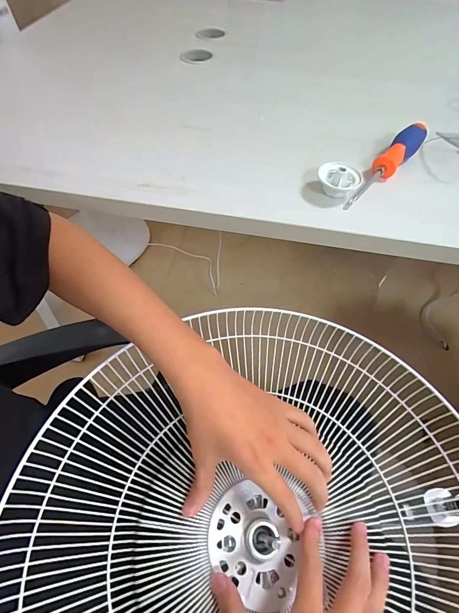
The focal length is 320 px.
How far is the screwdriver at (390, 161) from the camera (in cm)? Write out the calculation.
Opposite edges: (424, 124), (344, 210)
Actual size across the line of sight ≈ 14.9 cm
Size in pixels = √((424 − 344)² + (210 − 124)²) = 117 px
Depth = focal length × actual size ÷ size in pixels = 320 × 14.9 ÷ 117 = 40.8 cm
